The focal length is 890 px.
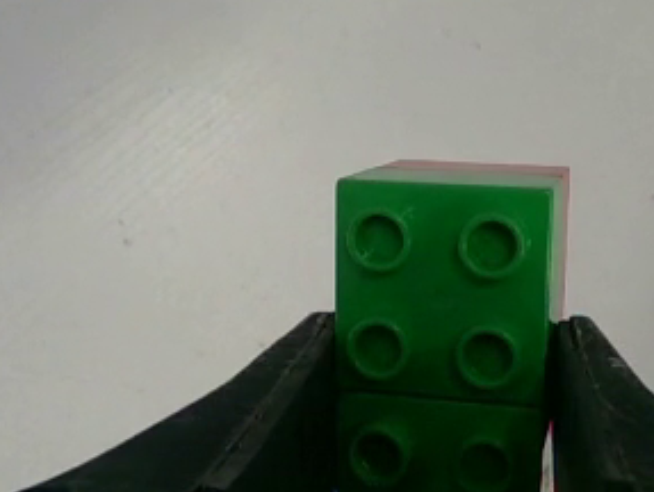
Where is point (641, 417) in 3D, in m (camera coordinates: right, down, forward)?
(0.035, 0.019, 0.095)

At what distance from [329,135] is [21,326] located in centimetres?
14.7

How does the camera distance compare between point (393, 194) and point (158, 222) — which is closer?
point (393, 194)

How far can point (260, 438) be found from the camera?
9.5 cm

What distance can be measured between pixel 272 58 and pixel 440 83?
0.275 ft

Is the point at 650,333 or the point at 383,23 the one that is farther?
the point at 650,333

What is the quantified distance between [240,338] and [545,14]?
232 millimetres

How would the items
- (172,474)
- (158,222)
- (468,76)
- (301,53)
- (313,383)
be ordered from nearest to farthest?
1. (172,474)
2. (313,383)
3. (158,222)
4. (301,53)
5. (468,76)

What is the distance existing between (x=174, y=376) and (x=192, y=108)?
0.359 ft

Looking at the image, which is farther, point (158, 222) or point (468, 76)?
point (468, 76)

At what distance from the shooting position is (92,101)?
366 millimetres

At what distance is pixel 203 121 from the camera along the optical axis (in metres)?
0.38

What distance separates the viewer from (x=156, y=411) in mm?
360

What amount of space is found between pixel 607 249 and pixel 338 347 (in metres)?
0.35

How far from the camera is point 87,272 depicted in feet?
1.17

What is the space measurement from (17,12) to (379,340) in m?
0.28

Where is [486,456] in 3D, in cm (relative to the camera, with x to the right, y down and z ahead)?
(2.3, 3.0, 12.5)

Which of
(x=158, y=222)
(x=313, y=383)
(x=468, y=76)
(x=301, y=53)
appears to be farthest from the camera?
(x=468, y=76)

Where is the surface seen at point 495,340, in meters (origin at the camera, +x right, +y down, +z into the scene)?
(0.024, 0.013, 0.125)

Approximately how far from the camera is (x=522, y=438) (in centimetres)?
12.3

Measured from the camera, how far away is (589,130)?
45.6cm

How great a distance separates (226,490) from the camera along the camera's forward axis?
0.08 meters

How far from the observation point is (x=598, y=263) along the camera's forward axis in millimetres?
447
